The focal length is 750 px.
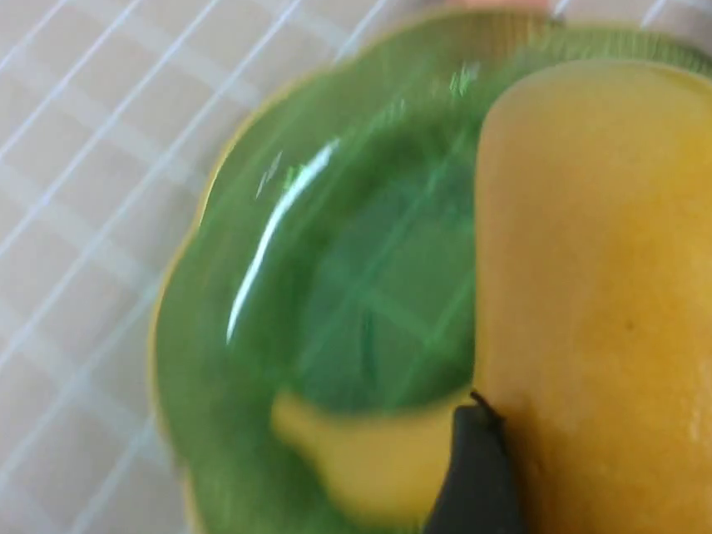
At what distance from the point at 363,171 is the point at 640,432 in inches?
9.80

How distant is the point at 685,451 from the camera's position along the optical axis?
0.088 m

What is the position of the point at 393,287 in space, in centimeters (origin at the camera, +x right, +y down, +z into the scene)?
(1.6, 0.9, 32.2)

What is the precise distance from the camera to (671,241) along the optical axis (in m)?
0.097

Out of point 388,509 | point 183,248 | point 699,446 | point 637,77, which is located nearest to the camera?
point 699,446

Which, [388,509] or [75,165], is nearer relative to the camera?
[388,509]

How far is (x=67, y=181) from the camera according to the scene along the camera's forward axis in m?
0.383

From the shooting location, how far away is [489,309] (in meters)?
0.119

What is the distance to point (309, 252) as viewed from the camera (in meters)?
0.323

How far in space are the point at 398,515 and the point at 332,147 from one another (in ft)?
0.503

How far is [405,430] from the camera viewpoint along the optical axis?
0.941 ft

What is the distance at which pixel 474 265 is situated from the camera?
318mm

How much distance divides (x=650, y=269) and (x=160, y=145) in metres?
0.320

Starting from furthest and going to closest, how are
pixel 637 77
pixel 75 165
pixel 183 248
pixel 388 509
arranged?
pixel 75 165 → pixel 183 248 → pixel 388 509 → pixel 637 77

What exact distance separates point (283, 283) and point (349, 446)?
0.242ft

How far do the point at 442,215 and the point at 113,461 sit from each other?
173mm

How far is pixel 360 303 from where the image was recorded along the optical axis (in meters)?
0.321

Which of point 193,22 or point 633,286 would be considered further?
point 193,22

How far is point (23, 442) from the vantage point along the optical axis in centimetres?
33.1

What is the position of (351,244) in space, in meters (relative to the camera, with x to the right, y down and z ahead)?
(-0.002, -0.010, 0.328)

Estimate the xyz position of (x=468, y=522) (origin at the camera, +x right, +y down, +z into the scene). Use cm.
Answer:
(1.2, 2.8, 8.0)

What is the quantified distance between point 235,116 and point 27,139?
0.367 feet

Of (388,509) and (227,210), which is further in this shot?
(227,210)
